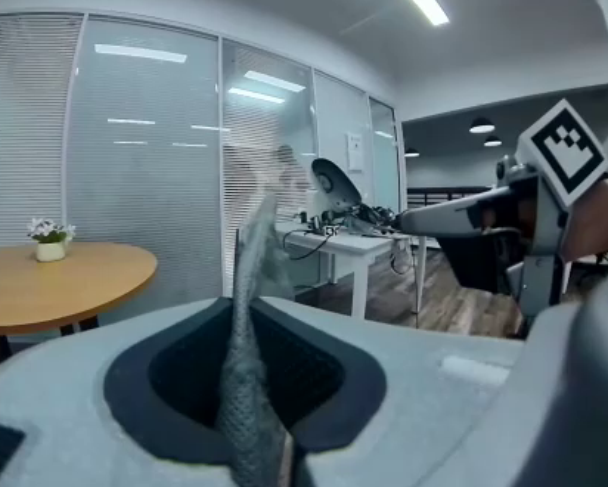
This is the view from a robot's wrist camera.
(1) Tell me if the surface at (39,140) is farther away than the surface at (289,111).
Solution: No.
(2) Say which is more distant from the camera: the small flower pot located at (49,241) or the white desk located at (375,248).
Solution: white desk
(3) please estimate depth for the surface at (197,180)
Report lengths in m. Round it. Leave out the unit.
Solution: 1.4
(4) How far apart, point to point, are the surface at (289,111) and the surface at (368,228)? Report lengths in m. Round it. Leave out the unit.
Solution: 1.3
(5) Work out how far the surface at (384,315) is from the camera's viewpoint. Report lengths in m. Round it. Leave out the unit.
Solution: 2.0
